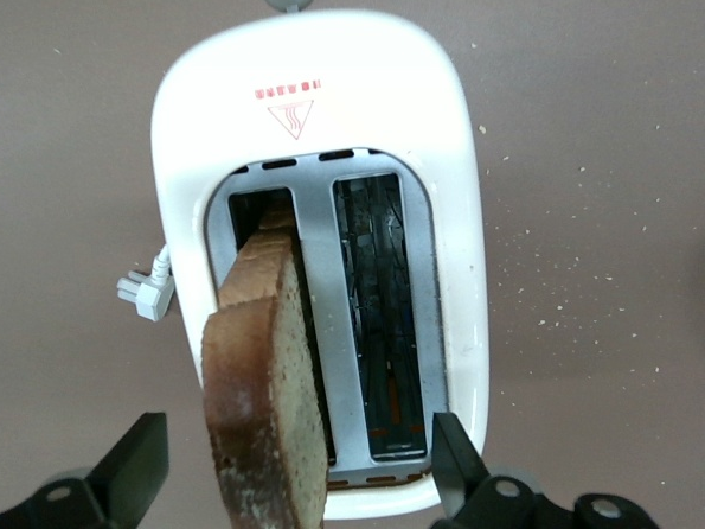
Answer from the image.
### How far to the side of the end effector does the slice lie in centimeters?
left 0.8 cm

